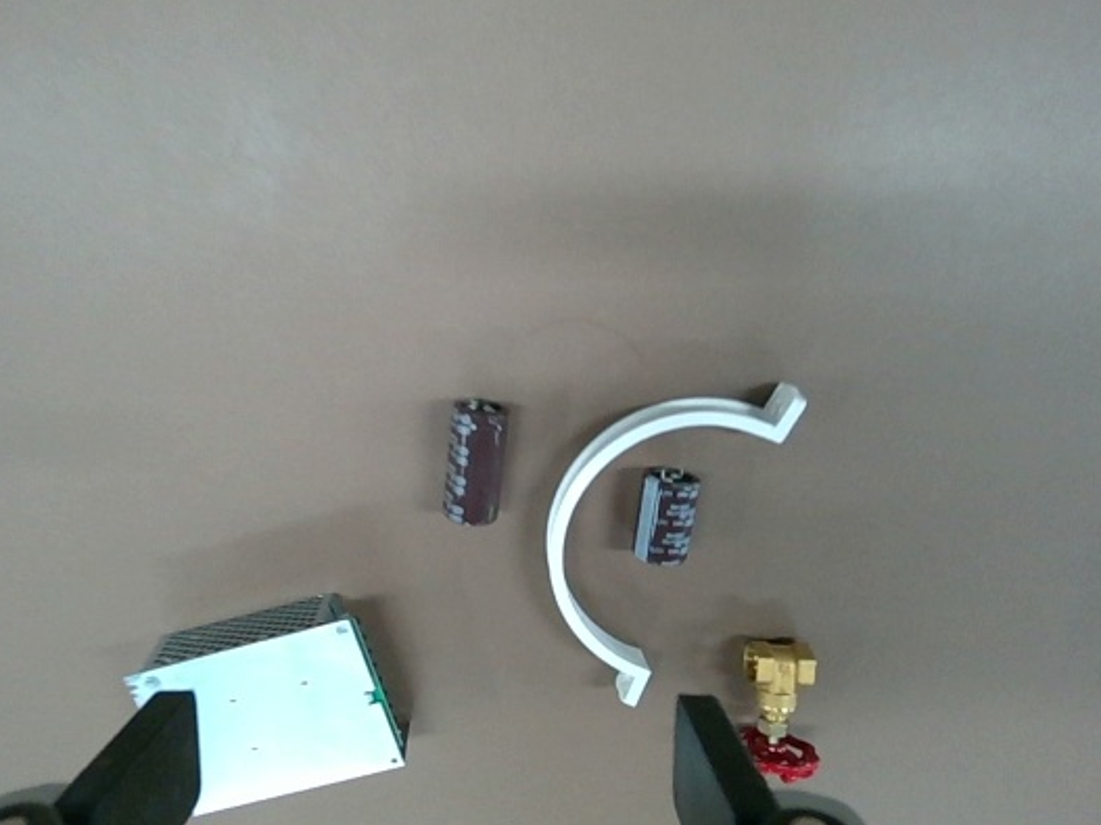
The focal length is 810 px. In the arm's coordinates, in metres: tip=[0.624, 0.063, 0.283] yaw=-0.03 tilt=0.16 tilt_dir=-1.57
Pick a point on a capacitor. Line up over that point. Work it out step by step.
Capacitor: at (477, 435)
Going straight down, the gripper lands at: (463, 432)
Gap right in the picture ~ 0.007 m
Gap up in the picture ~ -0.002 m
Picture right, in the arm's axes = (cos(yaw), sin(yaw)) = (cos(-0.03), sin(-0.03)) = (1.000, -0.030)
Picture up, in the arm's axes = (-sin(yaw), cos(yaw)) = (0.030, 1.000)
Move = gap right * picture right + gap up * picture up = 0.007 * (1.000, -0.030) + (-0.002) * (0.030, 1.000) = (0.007, -0.002) m
New position = tip + move = (0.624, 0.063) + (0.007, -0.002) = (0.631, 0.061) m
Length of the move = sqrt(0.007**2 + (-0.002)**2) = 0.007 m
Lined up to begin with (within 0.02 m)? 0.007 < 0.02, so yes
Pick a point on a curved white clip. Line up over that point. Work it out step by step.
Curved white clip: at (769, 422)
Going straight down, the gripper lands at: (463, 432)
Gap right in the picture ~ 0.158 m
Gap up in the picture ~ 0.001 m
Picture right, in the arm's axes = (cos(yaw), sin(yaw)) = (cos(-0.03), sin(-0.03)) = (1.000, -0.030)
Picture up, in the arm's axes = (-sin(yaw), cos(yaw)) = (0.030, 1.000)
Move = gap right * picture right + gap up * picture up = 0.158 * (1.000, -0.030) + 0.001 * (0.030, 1.000) = (0.158, -0.004) m
New position = tip + move = (0.624, 0.063) + (0.158, -0.004) = (0.782, 0.059) m
Length of the move = sqrt(0.158**2 + (-0.004)**2) = 0.158 m
Lined up to begin with (within 0.02 m)? 0.158 >= 0.02, so no
